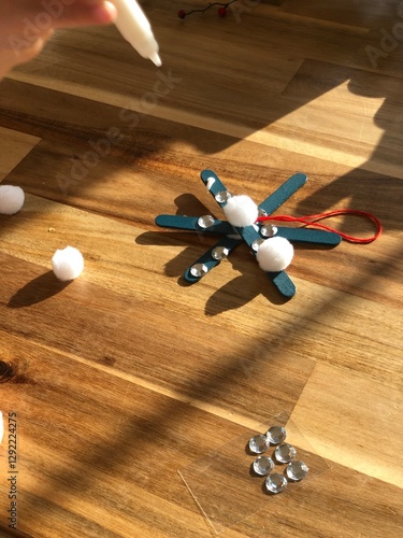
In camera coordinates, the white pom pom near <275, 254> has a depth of 688 mm.
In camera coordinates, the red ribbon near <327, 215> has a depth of 728 mm.
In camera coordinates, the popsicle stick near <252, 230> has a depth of 714 mm.
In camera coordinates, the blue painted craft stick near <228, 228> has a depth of 720 mm.
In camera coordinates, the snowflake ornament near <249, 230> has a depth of 714 mm.
